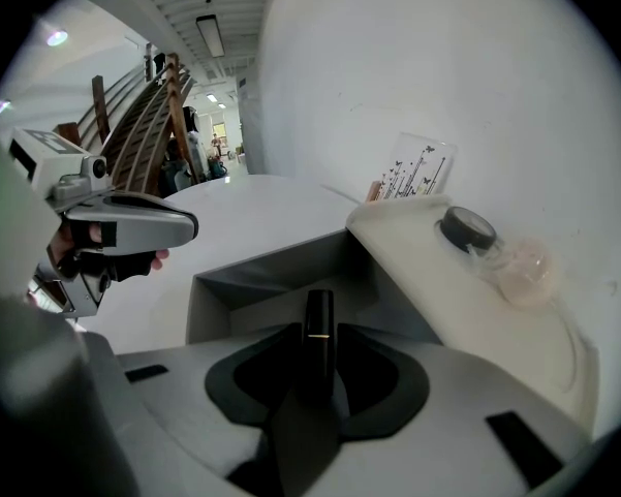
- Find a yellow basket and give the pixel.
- can't see any yellow basket
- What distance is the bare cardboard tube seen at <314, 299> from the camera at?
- not in frame
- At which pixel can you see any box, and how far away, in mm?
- <260, 280>, 123 millimetres
